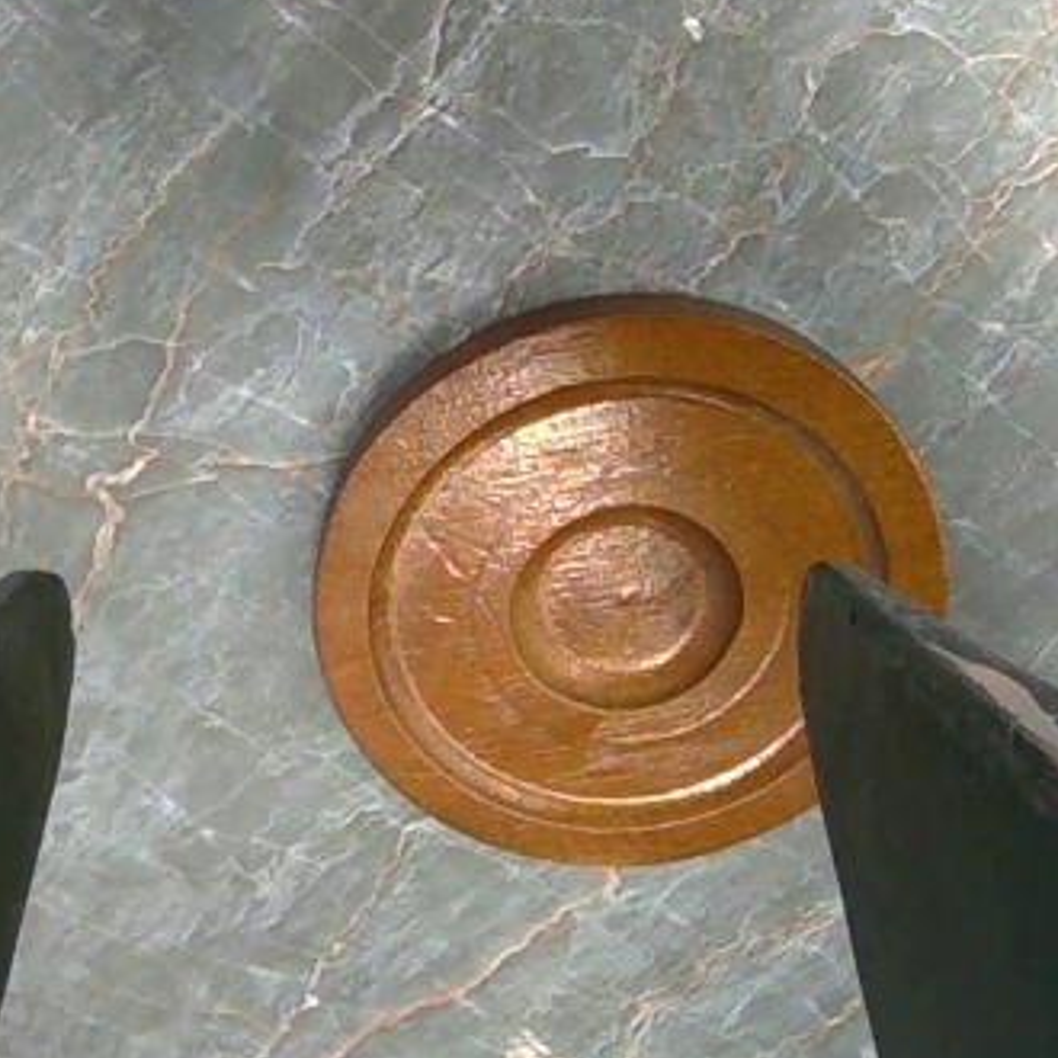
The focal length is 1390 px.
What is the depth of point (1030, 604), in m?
0.252
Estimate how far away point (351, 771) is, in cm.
26.5
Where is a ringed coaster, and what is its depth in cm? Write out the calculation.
Position in the image: (617, 469)
Edges: (452, 823), (783, 331)
Size in pixels = √((783 - 452)² + (823 - 331)²) = 593 px
True size ≈ 10.7 cm
Distance from the camera = focal length × true size / size in pixels = 1390 × 10.7 / 593 = 25.1 cm
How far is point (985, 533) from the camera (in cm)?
24.6
